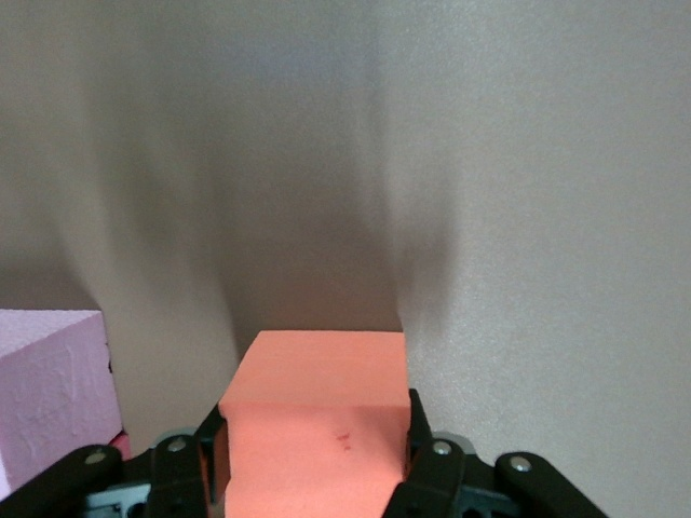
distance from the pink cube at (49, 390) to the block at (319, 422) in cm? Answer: 11.1 cm
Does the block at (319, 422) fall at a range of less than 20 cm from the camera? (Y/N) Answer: Y
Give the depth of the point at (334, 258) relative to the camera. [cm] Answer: 17.3 cm
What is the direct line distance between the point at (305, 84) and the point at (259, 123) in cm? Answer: 2.3 cm
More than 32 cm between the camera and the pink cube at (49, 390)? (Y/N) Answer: N
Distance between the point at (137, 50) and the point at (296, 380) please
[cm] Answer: 14.1 cm
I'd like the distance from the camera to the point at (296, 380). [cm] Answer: 13.5 cm
